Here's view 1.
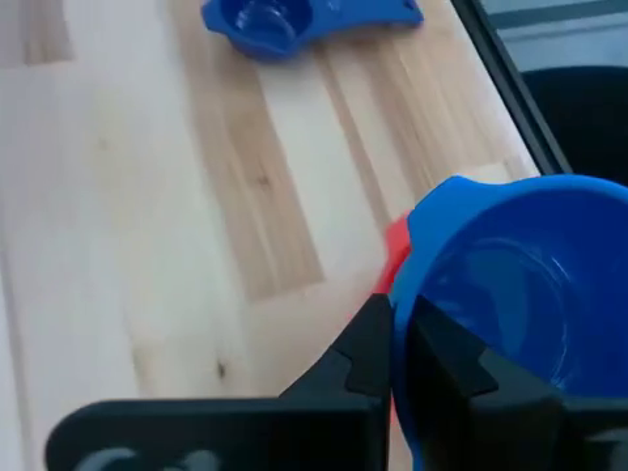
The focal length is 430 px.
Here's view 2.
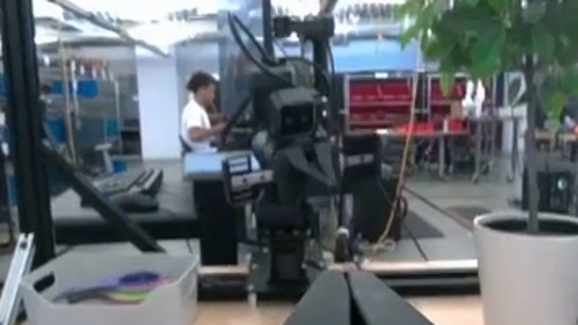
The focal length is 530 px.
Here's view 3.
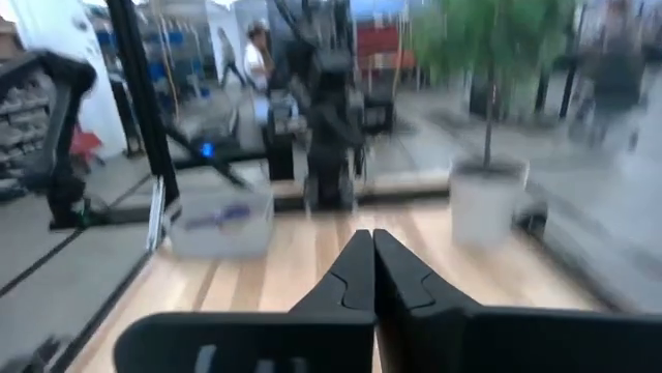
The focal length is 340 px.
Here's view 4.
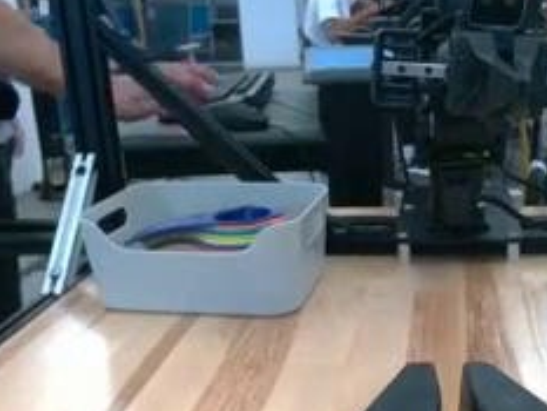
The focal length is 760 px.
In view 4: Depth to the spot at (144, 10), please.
5372 mm

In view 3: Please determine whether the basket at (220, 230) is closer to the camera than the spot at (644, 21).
Yes

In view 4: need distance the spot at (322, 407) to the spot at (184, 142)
661 mm

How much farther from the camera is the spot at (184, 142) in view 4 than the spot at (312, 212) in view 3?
308 mm

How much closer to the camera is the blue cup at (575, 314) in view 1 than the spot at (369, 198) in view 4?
1002 mm

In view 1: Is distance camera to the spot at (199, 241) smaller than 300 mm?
Yes

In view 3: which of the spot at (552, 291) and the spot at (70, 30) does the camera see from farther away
The spot at (70, 30)

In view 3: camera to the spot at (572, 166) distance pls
3355 mm

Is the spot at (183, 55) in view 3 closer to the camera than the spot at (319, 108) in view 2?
No

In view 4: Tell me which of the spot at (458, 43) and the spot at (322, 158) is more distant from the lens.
The spot at (322, 158)

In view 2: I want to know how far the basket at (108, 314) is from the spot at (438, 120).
5613 mm

